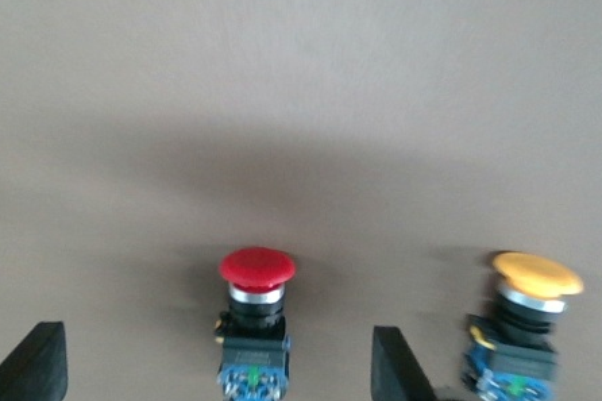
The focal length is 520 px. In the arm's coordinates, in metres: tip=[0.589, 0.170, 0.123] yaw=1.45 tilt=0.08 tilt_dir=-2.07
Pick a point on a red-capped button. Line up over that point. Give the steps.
Red-capped button: pixel (257, 269)
Spot straight below the gripper: (252, 237)
Offset right in the image: about 0.003 m
Offset up in the image: about -0.011 m
Image right, in the arm's axes = (cos(yaw), sin(yaw)) = (cos(1.45), sin(1.45)) = (0.121, 0.993)
Image up, in the arm's axes = (-sin(yaw), cos(yaw)) = (-0.993, 0.121)
Move = offset right * image right + offset up * image up = 0.003 * (0.121, 0.993) + (-0.011) * (-0.993, 0.121) = (0.011, 0.002) m
Goal = tip + move = (0.589, 0.170) + (0.011, 0.002) = (0.600, 0.172) m
Length of the move = sqrt(0.011^2 + 0.002^2) = 0.011 m
Lined up before moving (within 0.02 m)? 0.011 < 0.02, so yes
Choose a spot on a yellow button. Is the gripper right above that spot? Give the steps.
Yellow button: pixel (535, 276)
Spot straight below the gripper: (252, 237)
Offset right in the image: about 0.142 m
Offset up in the image: about -0.013 m
Image right, in the arm's axes = (cos(yaw), sin(yaw)) = (cos(1.45), sin(1.45)) = (0.121, 0.993)
Image up, in the arm's axes = (-sin(yaw), cos(yaw)) = (-0.993, 0.121)
Move = offset right * image right + offset up * image up = 0.142 * (0.121, 0.993) + (-0.013) * (-0.993, 0.121) = (0.030, 0.139) m
Goal = tip + move = (0.589, 0.170) + (0.030, 0.139) = (0.619, 0.309) m
Length of the move = sqrt(0.030^2 + 0.139^2) = 0.142 m
Lined up (within 0.02 m)? 0.142 >= 0.02, so no
